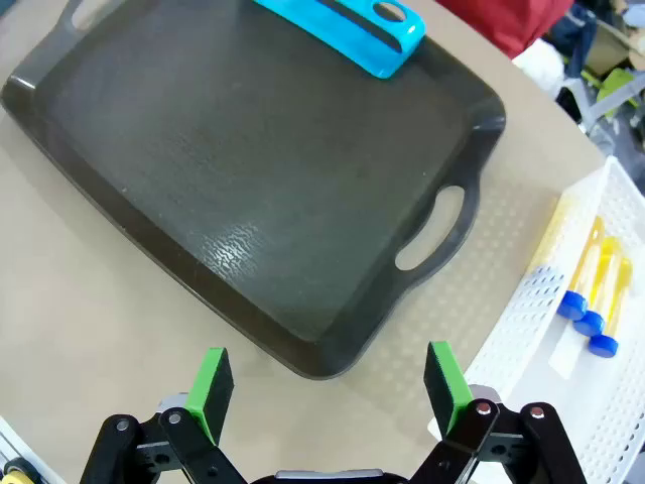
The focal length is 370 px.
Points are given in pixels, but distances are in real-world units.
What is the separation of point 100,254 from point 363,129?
0.750 ft

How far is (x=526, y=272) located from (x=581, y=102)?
4.594 feet

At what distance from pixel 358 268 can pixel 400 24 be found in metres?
0.190

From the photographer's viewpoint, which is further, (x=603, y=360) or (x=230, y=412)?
(x=603, y=360)

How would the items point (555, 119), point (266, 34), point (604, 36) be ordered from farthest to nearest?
point (604, 36) > point (555, 119) > point (266, 34)

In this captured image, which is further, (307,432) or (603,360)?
(603,360)

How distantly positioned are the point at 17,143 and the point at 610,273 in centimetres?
57.3

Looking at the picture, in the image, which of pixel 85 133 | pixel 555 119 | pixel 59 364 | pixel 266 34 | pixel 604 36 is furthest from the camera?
pixel 604 36

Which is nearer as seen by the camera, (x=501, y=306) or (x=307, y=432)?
(x=307, y=432)

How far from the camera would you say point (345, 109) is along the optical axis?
0.931ft

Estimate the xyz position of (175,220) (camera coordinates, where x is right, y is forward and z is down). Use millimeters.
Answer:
(-107, 250, -21)

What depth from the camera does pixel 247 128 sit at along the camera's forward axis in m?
0.268

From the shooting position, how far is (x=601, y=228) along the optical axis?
0.283 m

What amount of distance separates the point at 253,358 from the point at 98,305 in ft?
0.410

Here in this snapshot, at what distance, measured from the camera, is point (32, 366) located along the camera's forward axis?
0.718 feet

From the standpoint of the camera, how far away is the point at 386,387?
0.853 feet

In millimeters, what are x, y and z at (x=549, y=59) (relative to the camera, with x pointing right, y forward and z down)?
(1139, 1417, -950)

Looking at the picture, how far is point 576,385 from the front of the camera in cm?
28.4

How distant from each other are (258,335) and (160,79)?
222 mm

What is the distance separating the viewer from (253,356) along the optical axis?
250 mm

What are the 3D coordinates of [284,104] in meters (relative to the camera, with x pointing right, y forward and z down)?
(-0.031, 0.276, -0.115)

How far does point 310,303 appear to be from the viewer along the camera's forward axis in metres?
0.258

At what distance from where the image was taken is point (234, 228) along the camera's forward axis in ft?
0.841
